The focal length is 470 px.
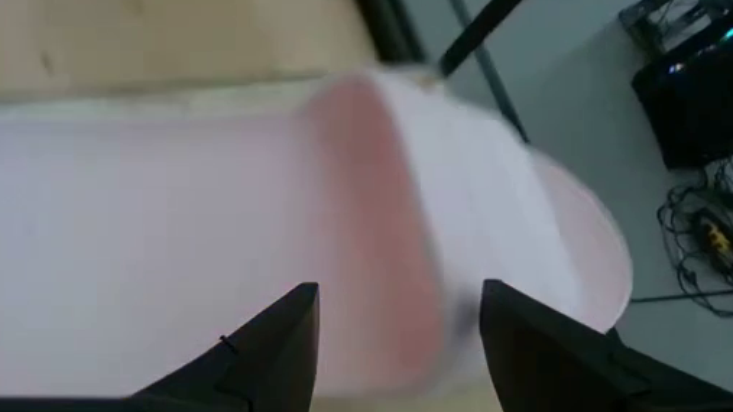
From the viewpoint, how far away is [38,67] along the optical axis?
0.19m

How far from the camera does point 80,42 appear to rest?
0.21 metres

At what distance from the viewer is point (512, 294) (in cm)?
9.7

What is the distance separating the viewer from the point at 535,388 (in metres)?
0.08

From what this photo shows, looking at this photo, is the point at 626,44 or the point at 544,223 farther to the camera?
the point at 626,44

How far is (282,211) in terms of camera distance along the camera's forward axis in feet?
0.58

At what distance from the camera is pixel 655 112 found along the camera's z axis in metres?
2.05

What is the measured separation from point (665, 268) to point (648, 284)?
0.14 metres

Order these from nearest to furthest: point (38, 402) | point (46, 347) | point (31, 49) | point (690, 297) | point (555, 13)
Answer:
point (38, 402) < point (46, 347) < point (31, 49) < point (690, 297) < point (555, 13)

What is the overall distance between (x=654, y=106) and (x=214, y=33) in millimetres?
2272

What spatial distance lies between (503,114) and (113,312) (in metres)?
1.67

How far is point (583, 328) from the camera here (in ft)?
0.26

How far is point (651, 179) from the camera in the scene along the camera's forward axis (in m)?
1.91

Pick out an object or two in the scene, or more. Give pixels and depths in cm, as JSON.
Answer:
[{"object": "pink slide", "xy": [323, 233], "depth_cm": 17.0}]

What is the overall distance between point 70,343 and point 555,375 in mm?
149

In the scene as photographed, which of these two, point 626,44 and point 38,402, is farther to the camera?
point 626,44

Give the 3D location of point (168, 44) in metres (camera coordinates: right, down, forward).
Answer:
(-0.096, -0.078, 0.225)

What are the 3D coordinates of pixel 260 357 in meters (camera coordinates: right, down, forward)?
(-0.015, 0.022, 0.067)
